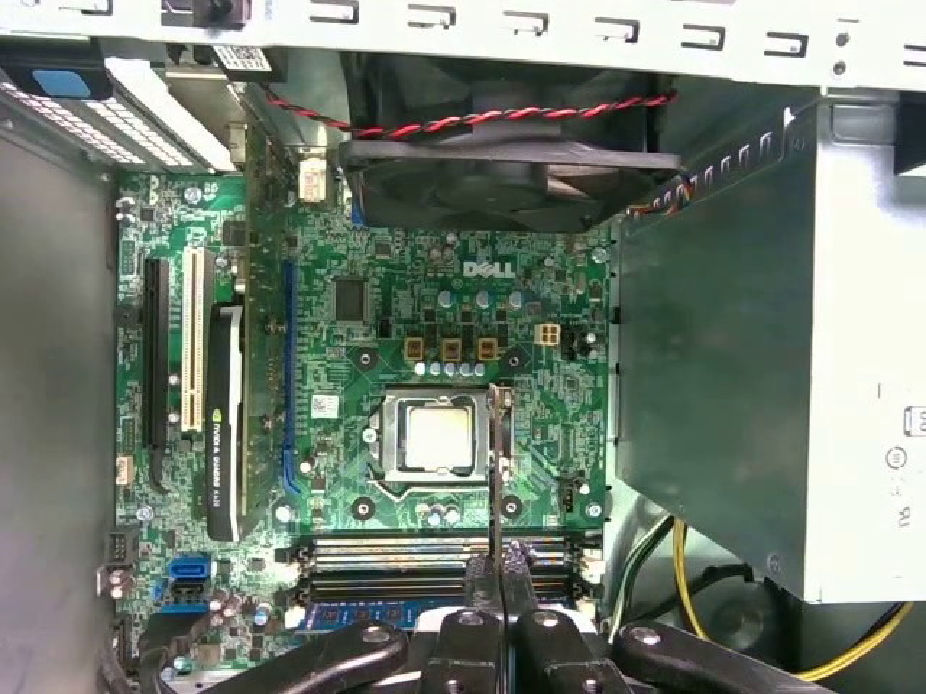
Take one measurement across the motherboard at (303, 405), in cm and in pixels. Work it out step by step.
Actual size ≈ 24.3 cm
Opposite edges: (118, 398), (605, 418)
Size in pixels = √((605 − 118)² + (418 − 398)²) = 487 px
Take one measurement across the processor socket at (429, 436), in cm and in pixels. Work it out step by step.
Actual size ≈ 4.7 cm
Opposite edges: (429, 389), (429, 483)
Size in pixels = 483 − 389 = 94 px
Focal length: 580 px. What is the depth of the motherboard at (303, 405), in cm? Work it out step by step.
Distance from the camera = focal length × actual size / size in pixels = 580 × 24.3 / 487 = 28.9 cm
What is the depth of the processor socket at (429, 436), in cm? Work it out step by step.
Distance from the camera = focal length × actual size / size in pixels = 580 × 4.7 / 94 = 29.0 cm
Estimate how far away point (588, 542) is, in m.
0.30
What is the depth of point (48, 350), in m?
0.23
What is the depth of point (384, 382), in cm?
28.9
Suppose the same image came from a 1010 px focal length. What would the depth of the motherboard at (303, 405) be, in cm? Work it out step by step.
Distance from the camera = focal length × actual size / size in pixels = 1010 × 24.3 / 487 = 50.4 cm
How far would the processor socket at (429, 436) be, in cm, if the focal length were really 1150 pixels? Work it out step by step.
Distance from the camera = focal length × actual size / size in pixels = 1150 × 4.7 / 94 = 57.5 cm
